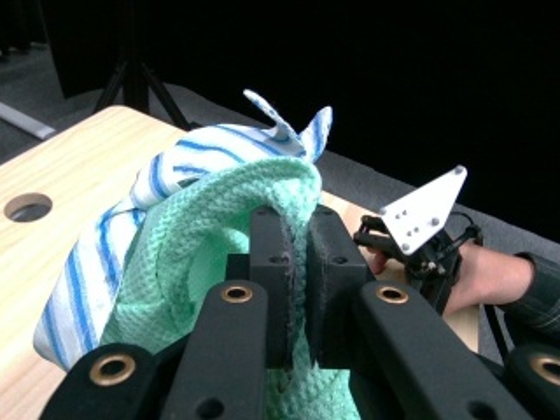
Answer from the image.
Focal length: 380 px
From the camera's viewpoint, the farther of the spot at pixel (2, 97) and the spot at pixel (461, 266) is the spot at pixel (2, 97).
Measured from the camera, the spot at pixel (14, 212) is 1.4 feet away.
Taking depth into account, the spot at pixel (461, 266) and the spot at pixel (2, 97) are 6.8 feet apart.
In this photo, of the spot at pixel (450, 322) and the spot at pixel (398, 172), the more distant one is the spot at pixel (398, 172).
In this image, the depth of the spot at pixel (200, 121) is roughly 5.4 feet.
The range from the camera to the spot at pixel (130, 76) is 5.1 feet.
